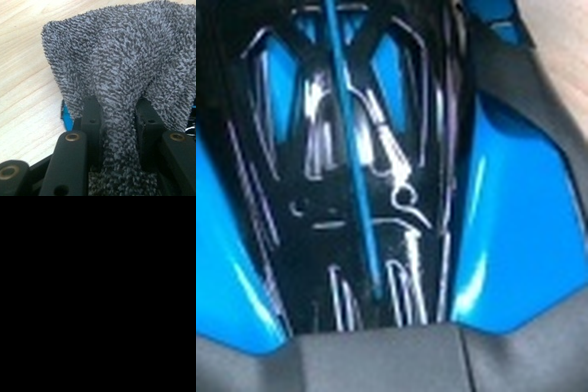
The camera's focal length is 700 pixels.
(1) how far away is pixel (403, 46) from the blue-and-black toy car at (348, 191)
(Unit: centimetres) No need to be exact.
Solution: 2
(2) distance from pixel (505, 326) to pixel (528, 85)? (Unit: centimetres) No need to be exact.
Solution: 3
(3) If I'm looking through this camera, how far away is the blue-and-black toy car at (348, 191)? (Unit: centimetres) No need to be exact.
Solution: 7
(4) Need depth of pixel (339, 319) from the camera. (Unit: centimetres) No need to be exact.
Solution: 7
